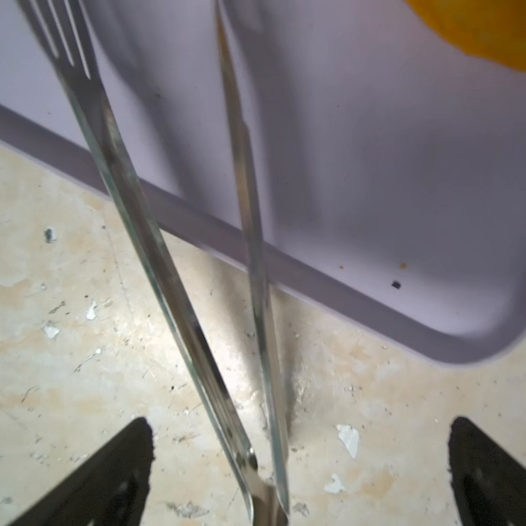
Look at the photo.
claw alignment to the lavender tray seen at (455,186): right 0.066 meters, then up 0.056 meters
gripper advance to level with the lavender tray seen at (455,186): 0.072 meters
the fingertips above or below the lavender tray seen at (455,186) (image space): below
